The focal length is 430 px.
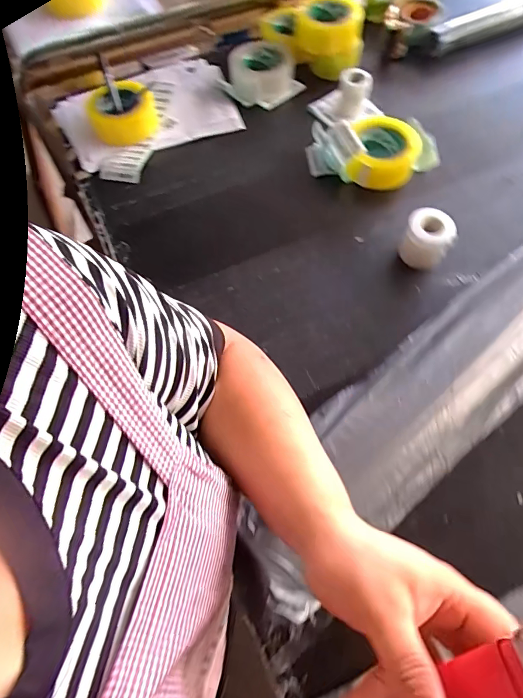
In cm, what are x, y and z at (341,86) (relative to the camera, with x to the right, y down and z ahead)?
(15.0, -49.2, 79.9)

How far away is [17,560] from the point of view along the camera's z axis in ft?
0.643

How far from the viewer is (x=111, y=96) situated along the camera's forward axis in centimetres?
80.0

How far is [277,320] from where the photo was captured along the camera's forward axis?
64.0cm

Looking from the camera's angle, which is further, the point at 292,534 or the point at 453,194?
the point at 453,194

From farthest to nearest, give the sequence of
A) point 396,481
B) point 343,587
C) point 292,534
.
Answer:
point 396,481 → point 292,534 → point 343,587

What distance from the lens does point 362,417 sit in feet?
1.597

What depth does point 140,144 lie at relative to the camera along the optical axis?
0.791m

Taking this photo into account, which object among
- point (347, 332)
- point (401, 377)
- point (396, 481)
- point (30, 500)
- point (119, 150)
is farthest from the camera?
point (119, 150)

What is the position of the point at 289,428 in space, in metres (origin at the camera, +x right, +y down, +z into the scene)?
(0.023, 0.066, 0.352)

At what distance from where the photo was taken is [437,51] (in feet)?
3.077

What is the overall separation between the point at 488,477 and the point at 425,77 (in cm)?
93.9

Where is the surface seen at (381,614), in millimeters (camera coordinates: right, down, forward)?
(68, 150, 241)

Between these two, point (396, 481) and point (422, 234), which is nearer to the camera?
point (396, 481)

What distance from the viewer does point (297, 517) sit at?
0.304 m

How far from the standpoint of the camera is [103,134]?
80.3 centimetres

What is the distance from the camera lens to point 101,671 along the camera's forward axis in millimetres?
217

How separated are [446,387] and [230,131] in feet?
2.072

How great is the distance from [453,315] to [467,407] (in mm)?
160

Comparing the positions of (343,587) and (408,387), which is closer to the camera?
(343,587)

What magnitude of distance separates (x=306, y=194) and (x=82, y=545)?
67.0 centimetres

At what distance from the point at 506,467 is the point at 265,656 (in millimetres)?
363

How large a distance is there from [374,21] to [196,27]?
0.369 metres
